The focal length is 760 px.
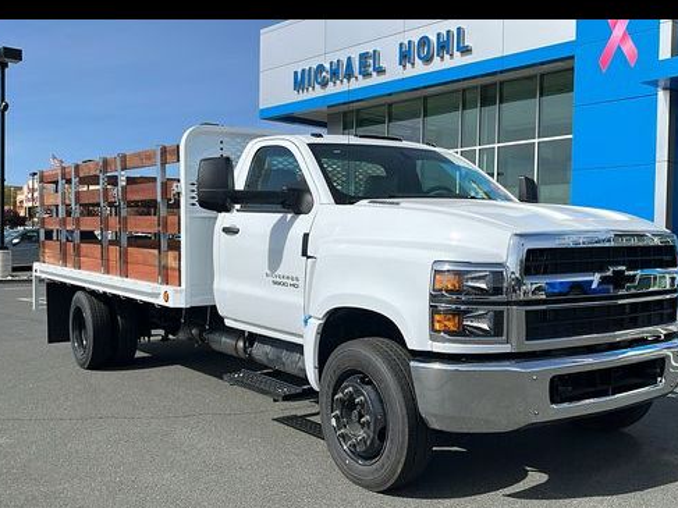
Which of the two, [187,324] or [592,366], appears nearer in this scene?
[592,366]

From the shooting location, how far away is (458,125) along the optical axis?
19.8 m

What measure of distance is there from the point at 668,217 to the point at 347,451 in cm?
1137

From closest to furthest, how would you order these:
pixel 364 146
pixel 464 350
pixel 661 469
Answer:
pixel 464 350
pixel 661 469
pixel 364 146

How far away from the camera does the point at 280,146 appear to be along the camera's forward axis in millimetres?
5677

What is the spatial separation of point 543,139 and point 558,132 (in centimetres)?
44

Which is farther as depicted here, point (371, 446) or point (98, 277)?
point (98, 277)

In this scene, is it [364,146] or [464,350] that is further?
[364,146]

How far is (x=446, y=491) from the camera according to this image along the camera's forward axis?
13.9 feet

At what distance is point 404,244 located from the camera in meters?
4.12

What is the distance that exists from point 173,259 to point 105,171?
71.7 inches

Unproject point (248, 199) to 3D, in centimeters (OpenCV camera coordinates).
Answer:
(-60, -36, 508)

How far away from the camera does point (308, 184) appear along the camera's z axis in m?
5.20

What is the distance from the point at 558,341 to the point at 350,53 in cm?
1776

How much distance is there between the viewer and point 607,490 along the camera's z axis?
4274mm

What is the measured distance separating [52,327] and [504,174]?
41.3 ft

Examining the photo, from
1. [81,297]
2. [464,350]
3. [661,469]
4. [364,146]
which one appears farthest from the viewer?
[81,297]

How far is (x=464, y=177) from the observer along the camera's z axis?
18.8ft

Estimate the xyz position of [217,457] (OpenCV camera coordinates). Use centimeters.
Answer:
(-79, 133, 494)

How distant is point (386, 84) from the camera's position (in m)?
19.7

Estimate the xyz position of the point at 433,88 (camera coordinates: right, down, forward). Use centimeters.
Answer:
(243, -425, 1944)

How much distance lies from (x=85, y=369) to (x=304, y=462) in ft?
13.6

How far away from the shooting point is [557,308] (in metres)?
3.91
